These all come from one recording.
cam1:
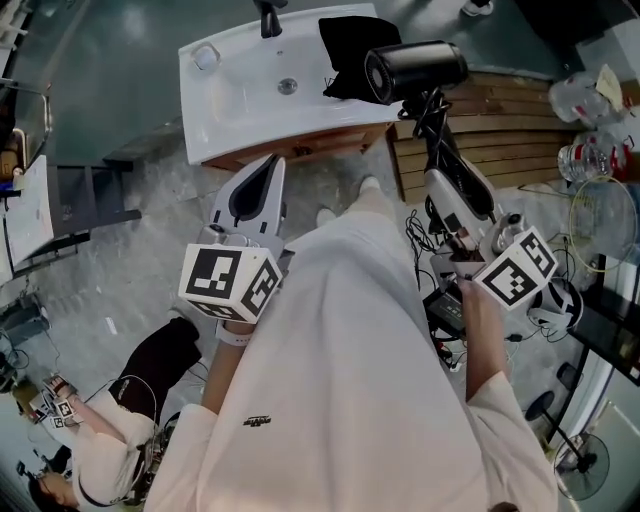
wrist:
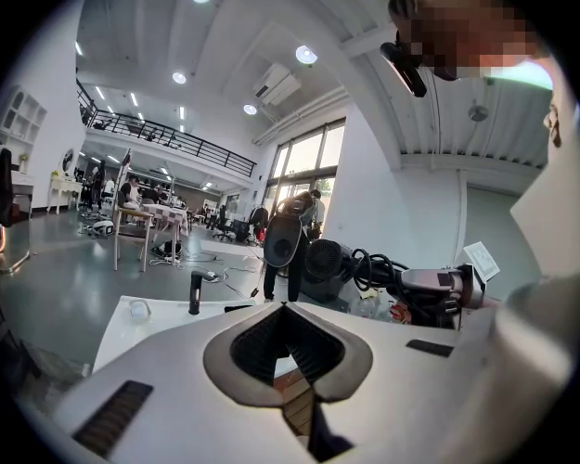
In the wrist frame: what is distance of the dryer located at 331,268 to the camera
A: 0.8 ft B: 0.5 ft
A
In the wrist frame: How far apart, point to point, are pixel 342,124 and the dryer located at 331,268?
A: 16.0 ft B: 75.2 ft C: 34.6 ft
A
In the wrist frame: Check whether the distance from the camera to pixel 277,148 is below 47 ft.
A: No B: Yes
B
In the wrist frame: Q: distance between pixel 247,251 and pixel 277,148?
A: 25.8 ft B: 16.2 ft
B
